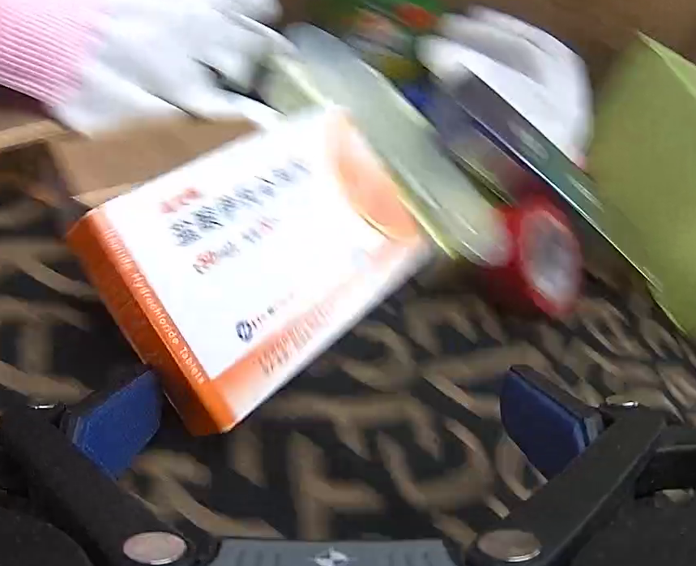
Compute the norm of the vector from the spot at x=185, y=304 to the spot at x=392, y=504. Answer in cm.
~8.4 centimetres

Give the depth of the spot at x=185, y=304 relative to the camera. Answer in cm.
~13.6 centimetres

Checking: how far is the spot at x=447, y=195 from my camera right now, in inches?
~9.4 inches

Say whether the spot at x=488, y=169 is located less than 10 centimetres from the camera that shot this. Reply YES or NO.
NO

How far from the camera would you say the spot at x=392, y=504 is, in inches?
~6.6 inches

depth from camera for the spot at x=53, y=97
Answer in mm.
~168 millimetres

